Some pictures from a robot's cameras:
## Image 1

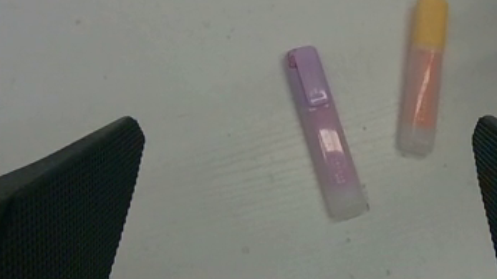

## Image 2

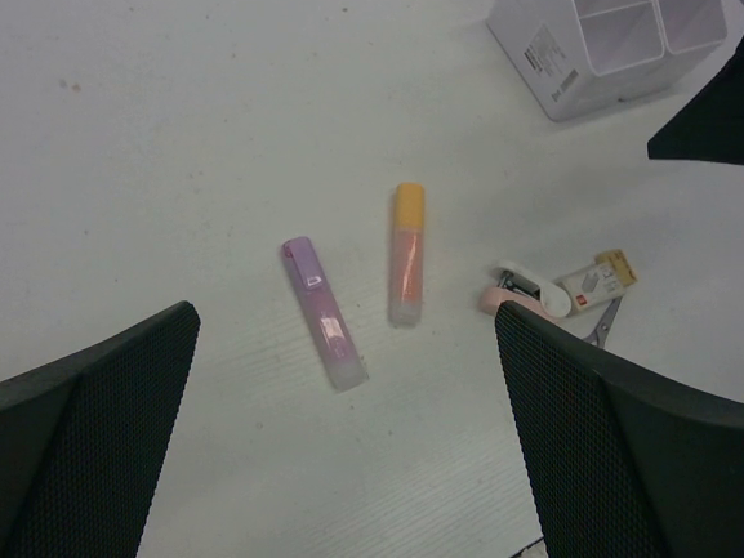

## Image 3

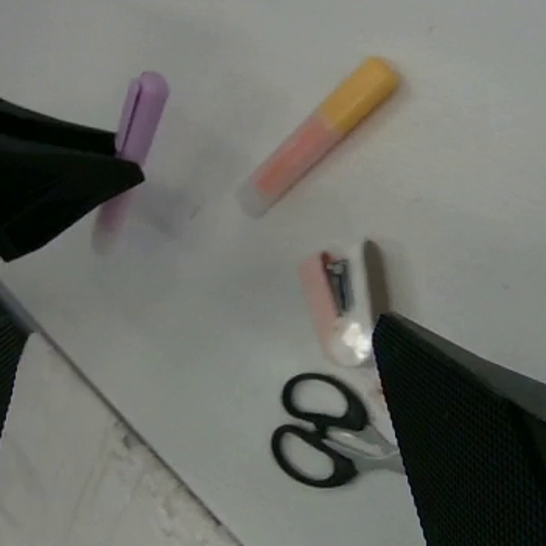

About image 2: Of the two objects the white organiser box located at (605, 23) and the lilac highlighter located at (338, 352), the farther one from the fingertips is the white organiser box.
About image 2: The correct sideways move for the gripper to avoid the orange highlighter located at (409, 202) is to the left.
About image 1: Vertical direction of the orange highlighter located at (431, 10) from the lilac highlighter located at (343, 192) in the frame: up
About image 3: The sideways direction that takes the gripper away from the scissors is left.
